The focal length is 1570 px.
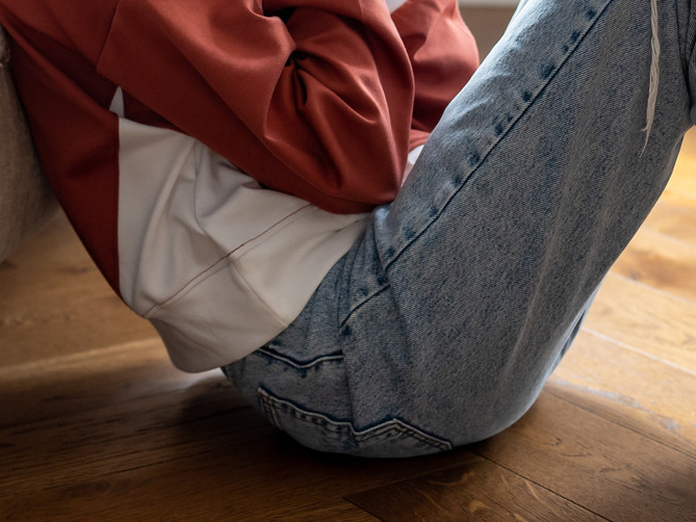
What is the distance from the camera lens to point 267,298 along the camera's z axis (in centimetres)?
99

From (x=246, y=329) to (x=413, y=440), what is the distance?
142 mm

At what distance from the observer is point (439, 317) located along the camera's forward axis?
96cm

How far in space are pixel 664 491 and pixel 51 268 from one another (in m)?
0.74

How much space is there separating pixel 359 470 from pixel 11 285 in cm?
55

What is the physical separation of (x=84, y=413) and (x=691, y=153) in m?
1.00

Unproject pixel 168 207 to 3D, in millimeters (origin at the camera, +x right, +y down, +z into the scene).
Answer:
(-114, -34, 997)

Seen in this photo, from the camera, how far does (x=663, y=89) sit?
0.92 meters

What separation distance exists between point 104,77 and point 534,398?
0.39 m

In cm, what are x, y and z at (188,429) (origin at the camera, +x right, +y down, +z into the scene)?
(-12, 12, 118)

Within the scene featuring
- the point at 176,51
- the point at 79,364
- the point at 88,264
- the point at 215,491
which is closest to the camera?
the point at 176,51

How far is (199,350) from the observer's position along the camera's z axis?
105cm

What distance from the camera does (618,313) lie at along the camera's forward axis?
1400mm

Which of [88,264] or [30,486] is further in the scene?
[88,264]

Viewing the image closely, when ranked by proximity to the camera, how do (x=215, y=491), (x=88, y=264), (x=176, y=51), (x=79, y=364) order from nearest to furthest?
(x=176, y=51)
(x=215, y=491)
(x=79, y=364)
(x=88, y=264)

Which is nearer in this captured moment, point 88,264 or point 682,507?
point 682,507

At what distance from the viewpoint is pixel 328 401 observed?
104 centimetres

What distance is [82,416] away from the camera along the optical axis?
47.9 inches

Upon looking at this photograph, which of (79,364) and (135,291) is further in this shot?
(79,364)

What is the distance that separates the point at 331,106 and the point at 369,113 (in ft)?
0.09

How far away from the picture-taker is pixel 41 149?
1084 mm

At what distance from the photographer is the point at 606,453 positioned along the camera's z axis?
1.12 m

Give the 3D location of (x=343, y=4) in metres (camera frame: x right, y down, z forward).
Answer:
(0.00, -0.16, 0.96)
